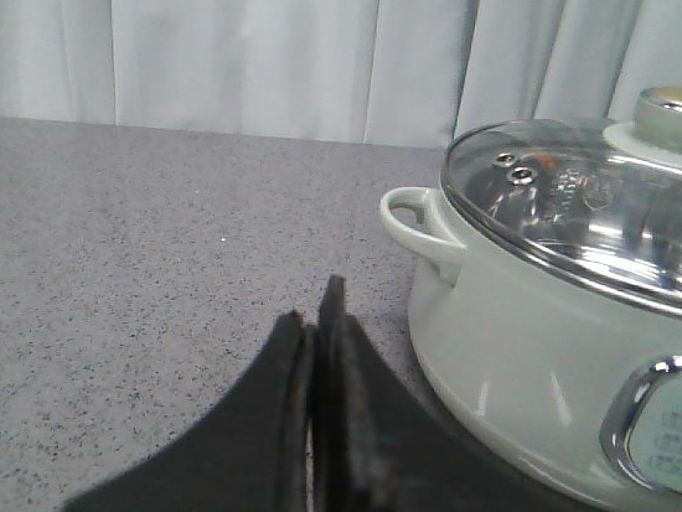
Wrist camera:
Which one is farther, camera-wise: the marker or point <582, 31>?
Not in frame.
I want to know how far point <641, 62> is from the camera. Measure in m. Leave out the unit.
0.744
Give the pixel coordinates of a round knob.
<678, 113>
So is point <218, 467> further from the camera than 0.09 m, would you say? (Y/N)
N.
